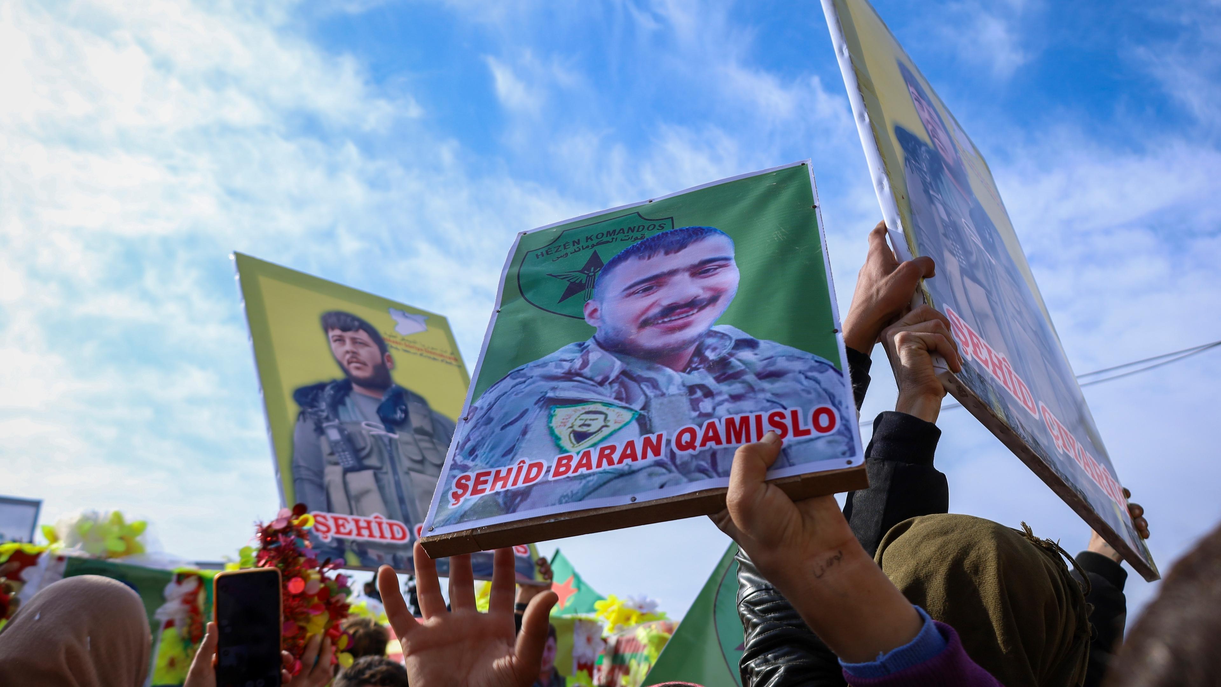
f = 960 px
Prompt: please estimate depth for the poster with portrait at (653, 367)
No need to be exact.
Response: 37 in

